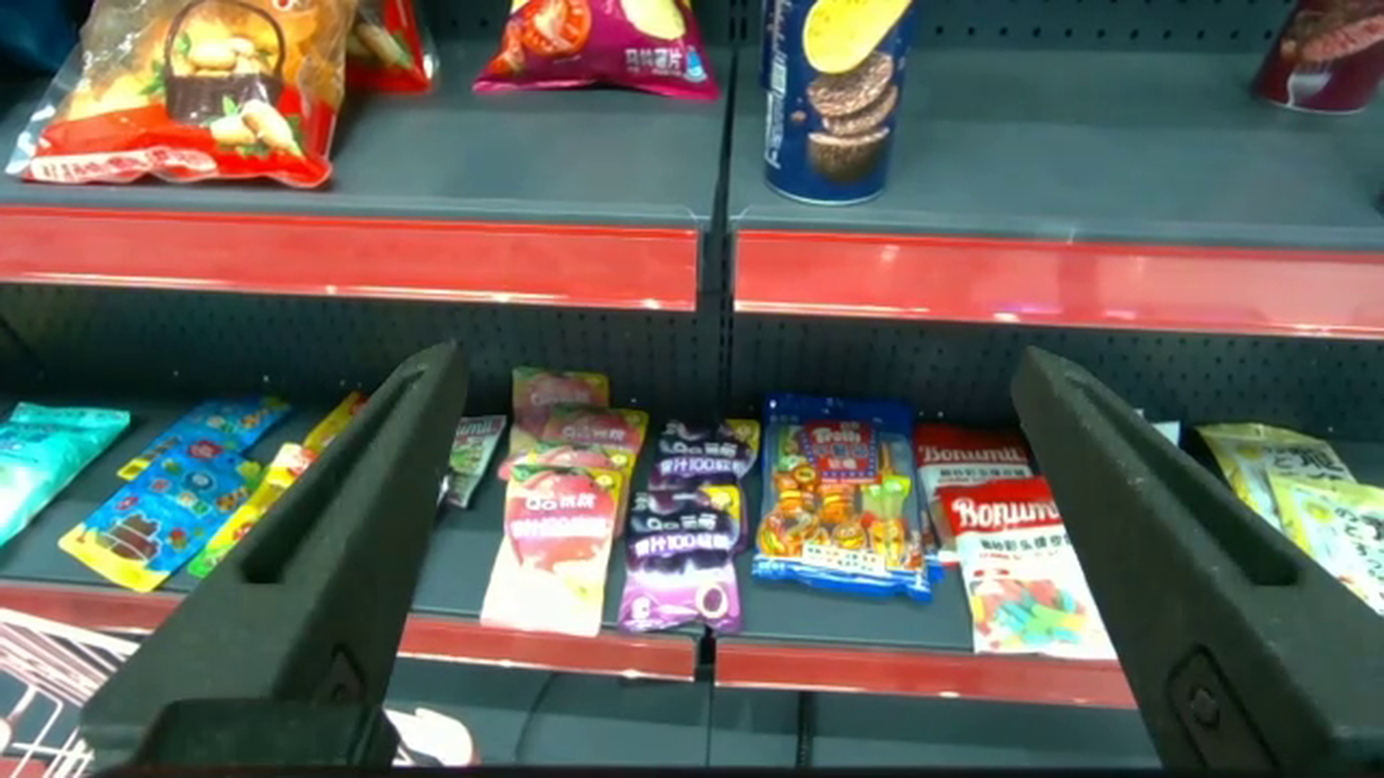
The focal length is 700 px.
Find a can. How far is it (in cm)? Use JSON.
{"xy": [837, 63], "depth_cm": 31.5}
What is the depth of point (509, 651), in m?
0.631
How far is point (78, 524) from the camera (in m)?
0.712
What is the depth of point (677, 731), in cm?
95.2
